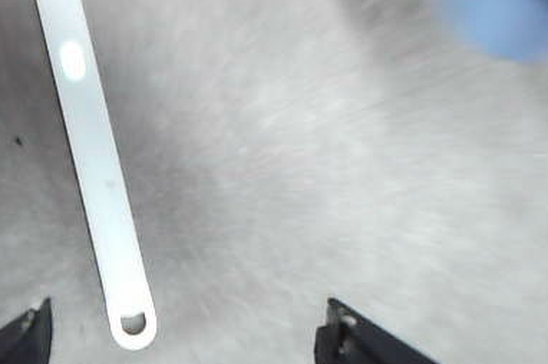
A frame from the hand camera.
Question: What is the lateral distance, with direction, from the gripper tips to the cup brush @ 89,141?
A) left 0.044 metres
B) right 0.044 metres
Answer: A)

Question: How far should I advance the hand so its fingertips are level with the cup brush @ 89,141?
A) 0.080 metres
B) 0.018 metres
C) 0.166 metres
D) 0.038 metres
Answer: C)

